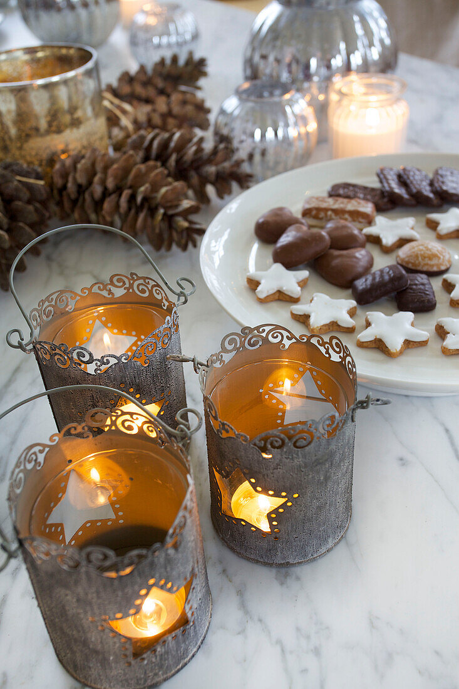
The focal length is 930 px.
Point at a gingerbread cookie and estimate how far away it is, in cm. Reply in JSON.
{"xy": [337, 210], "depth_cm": 61.5}
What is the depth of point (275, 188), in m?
0.647
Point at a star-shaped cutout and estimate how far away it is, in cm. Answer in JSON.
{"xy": [153, 619], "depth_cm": 42.7}
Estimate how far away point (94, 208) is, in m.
0.624
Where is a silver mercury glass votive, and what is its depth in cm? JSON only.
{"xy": [267, 128], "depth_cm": 67.3}
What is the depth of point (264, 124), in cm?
67.3
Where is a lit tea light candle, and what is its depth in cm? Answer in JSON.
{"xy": [367, 115], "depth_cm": 69.5}
